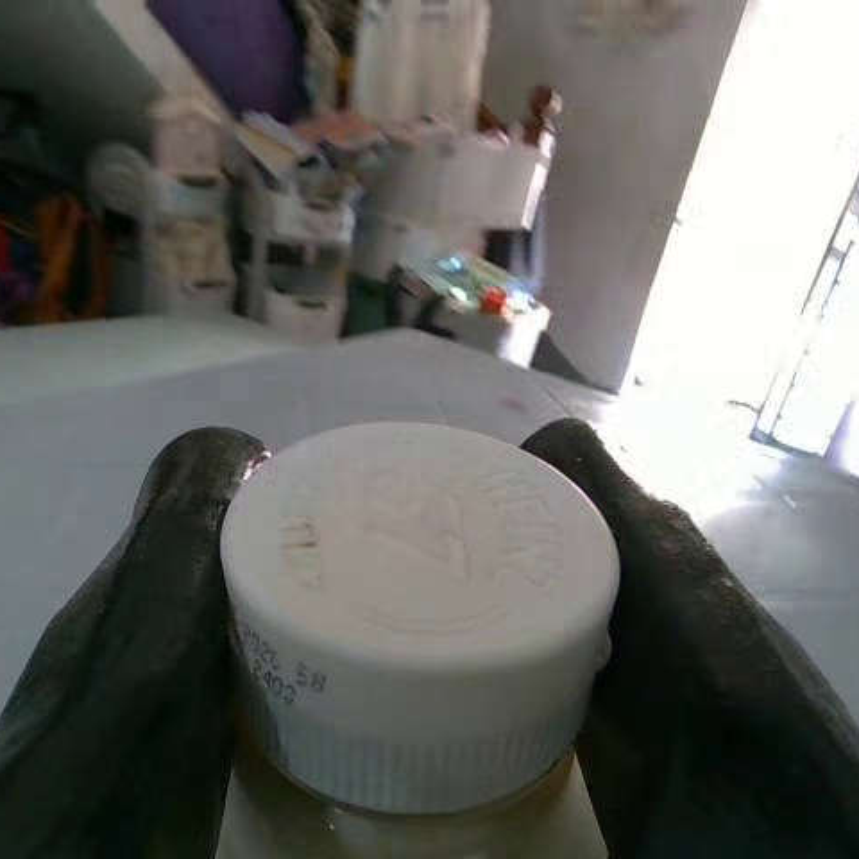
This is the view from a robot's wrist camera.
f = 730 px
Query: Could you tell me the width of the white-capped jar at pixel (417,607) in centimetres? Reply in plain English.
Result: Close to 3.1cm.
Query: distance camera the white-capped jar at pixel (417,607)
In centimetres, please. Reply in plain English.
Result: 5.9cm or so.
